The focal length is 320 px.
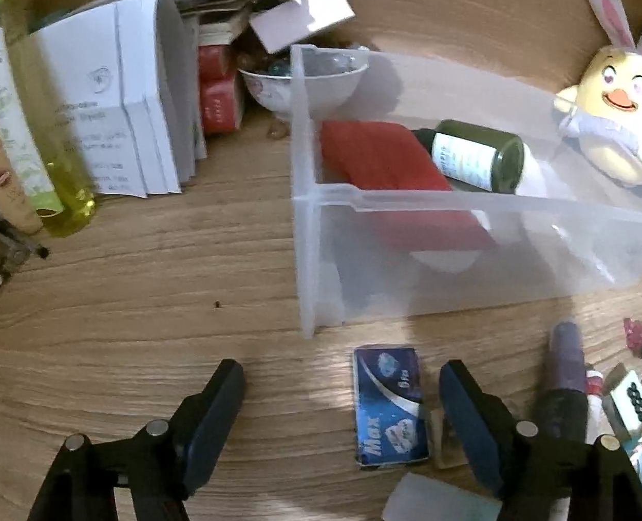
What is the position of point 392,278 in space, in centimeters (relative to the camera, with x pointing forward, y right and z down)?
(10.6, 2.5, 0.6)

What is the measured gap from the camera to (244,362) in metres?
0.12

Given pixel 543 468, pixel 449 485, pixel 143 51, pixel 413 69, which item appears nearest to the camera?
pixel 543 468

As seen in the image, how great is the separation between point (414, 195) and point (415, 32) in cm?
29.0

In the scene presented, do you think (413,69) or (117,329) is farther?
(413,69)

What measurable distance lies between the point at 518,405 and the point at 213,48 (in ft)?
0.89

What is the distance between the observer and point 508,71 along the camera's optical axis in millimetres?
280

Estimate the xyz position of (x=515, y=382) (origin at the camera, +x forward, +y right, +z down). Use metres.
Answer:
(0.118, 0.090, 0.056)

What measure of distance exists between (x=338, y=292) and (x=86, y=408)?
0.13 meters

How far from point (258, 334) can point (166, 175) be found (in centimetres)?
12.0

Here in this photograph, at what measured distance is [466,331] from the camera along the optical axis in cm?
13.6

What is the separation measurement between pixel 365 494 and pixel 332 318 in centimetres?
7.3

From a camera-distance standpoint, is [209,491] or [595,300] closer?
[209,491]

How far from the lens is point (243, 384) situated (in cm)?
10.9

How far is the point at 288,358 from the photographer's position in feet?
0.42

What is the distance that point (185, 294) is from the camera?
145mm

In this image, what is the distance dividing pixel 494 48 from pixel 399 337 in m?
0.35

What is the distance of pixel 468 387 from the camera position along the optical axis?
3.31 inches

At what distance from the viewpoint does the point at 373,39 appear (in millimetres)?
259

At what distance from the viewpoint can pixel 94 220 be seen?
178 mm

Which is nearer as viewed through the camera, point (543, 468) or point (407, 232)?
point (543, 468)

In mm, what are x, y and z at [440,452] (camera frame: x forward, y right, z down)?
(94, 43, 70)

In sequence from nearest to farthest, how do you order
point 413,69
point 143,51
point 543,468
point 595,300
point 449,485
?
point 543,468, point 449,485, point 143,51, point 595,300, point 413,69
